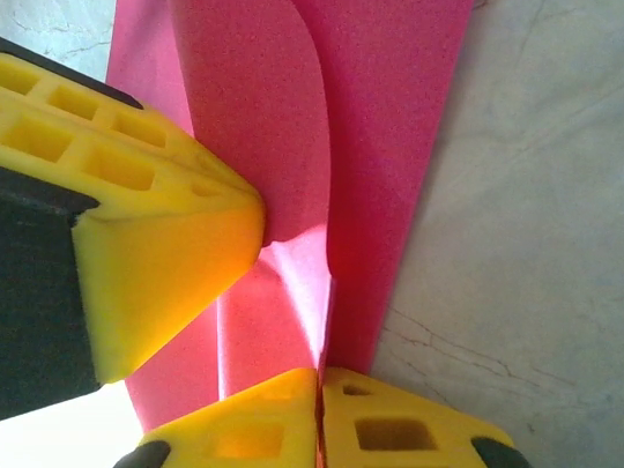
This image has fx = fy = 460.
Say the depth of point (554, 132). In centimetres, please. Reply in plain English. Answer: In camera coordinates, point (554, 132) has a depth of 6.1 cm.
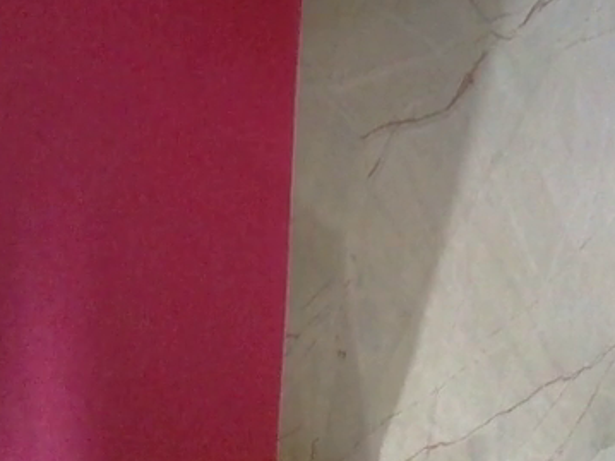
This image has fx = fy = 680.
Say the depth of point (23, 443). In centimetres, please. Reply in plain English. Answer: In camera coordinates, point (23, 443) has a depth of 6.2 cm.
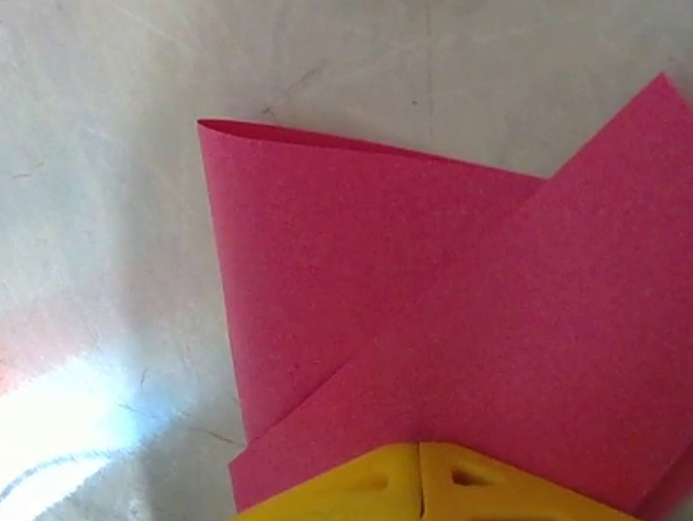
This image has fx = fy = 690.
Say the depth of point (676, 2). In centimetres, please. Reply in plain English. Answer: In camera coordinates, point (676, 2) has a depth of 5.1 cm.
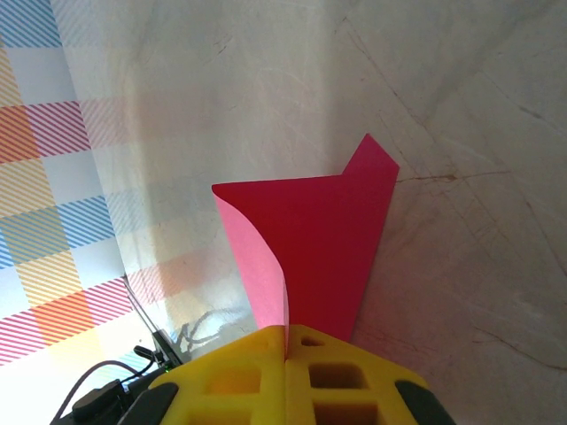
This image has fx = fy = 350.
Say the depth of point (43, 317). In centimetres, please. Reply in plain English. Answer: In camera coordinates, point (43, 317) has a depth of 64.6 cm.
